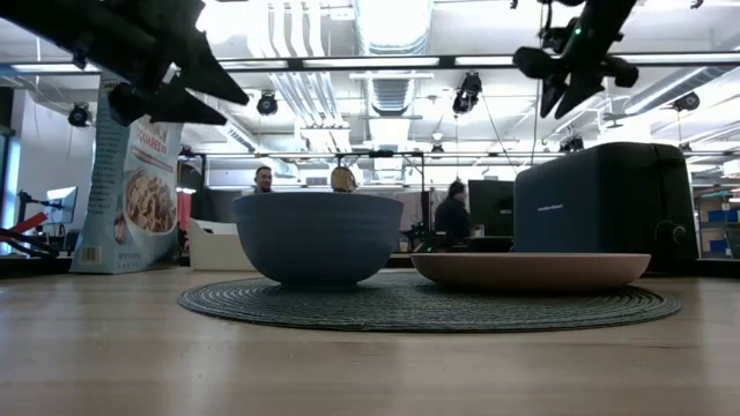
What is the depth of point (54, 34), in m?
0.320
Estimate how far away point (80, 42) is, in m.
0.323
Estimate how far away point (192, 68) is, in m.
0.352
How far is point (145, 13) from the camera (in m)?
0.354
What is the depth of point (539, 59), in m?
0.525
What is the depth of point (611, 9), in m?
0.490
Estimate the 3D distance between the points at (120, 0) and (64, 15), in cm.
5.2
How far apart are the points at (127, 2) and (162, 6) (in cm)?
3.2
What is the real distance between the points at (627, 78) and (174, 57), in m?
0.601
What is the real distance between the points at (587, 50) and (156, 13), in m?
0.536
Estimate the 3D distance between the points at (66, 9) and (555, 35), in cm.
59.7
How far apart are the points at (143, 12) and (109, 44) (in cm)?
4.8
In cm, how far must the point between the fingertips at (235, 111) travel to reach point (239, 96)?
3.4
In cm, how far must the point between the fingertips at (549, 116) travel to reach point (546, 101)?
3.8
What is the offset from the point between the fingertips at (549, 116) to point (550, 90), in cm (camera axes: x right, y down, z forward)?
-1.8, -2.9, -4.1
